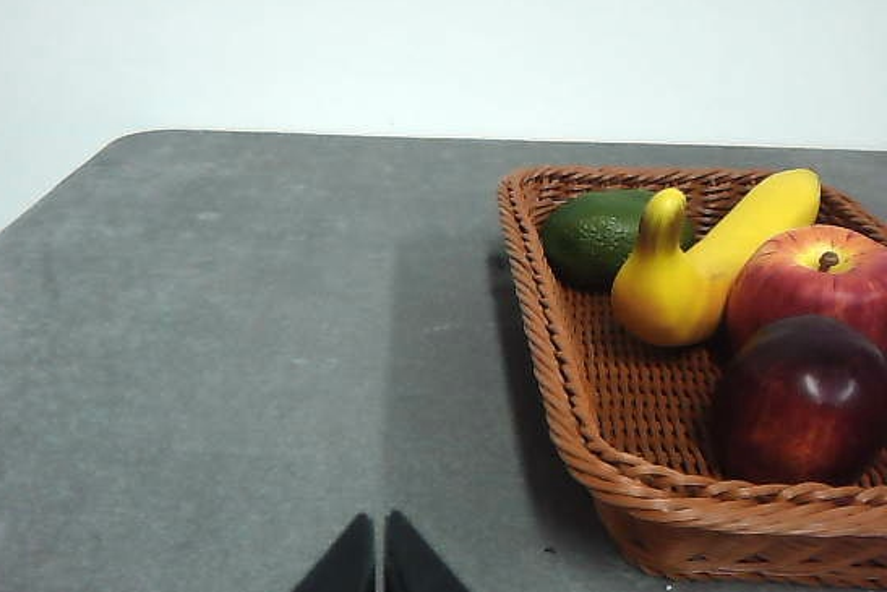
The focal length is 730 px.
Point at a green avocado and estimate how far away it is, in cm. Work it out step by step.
Pixel: (599, 234)
Endpoints: (569, 284), (605, 190)
Apparent size = sqrt((605 - 569)^2 + (284 - 190)^2) = 101 px
True size ≈ 5.6 cm
Depth = focal length * true size / apparent size = 730 * 5.6 / 101 = 40.5 cm
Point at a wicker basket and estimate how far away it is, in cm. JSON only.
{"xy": [579, 438], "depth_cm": 23.4}
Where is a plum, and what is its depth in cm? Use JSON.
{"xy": [800, 398], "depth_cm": 25.0}
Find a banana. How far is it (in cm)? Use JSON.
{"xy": [759, 221], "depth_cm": 37.6}
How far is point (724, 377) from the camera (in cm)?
27.7
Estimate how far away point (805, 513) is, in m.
0.21
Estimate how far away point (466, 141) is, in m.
0.70
